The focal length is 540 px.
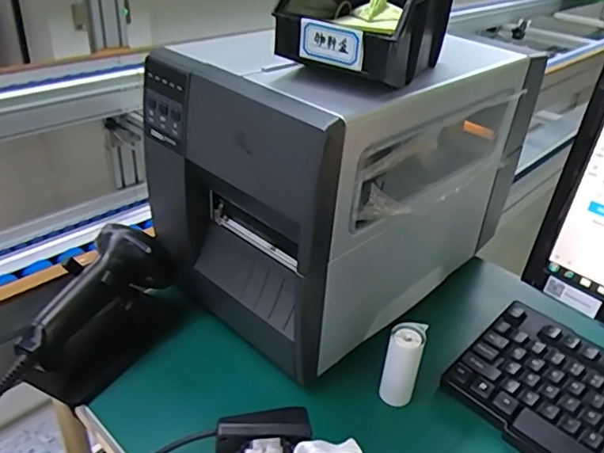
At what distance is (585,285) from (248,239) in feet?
1.125

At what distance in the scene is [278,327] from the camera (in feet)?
1.730

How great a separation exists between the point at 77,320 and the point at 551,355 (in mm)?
495

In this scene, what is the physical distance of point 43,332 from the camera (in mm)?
527

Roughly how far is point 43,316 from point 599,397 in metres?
0.545

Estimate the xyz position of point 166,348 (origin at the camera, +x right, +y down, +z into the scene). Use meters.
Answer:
(-0.157, 0.141, 0.622)

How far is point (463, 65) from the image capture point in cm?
54.4

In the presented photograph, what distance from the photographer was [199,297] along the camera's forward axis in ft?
2.265

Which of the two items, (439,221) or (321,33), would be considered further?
(439,221)

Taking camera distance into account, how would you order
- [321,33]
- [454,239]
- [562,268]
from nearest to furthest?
[321,33] < [562,268] < [454,239]

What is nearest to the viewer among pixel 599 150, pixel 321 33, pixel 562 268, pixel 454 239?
pixel 321 33

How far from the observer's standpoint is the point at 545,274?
0.553 meters

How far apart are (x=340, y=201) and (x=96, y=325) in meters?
0.338

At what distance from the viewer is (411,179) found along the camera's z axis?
671 mm

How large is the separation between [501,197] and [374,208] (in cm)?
36.4

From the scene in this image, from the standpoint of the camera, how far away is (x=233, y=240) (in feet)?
1.939

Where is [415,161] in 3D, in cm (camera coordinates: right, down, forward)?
(14.1, -8.1, 66.7)

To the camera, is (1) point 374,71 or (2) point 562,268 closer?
(1) point 374,71

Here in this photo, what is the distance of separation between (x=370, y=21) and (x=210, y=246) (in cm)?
30.1

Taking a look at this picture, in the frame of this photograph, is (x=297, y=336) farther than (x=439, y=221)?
No

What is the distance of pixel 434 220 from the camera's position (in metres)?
0.585

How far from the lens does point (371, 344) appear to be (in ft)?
1.962

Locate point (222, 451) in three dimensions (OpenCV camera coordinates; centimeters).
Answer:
(-6.3, 17.7, 42.2)
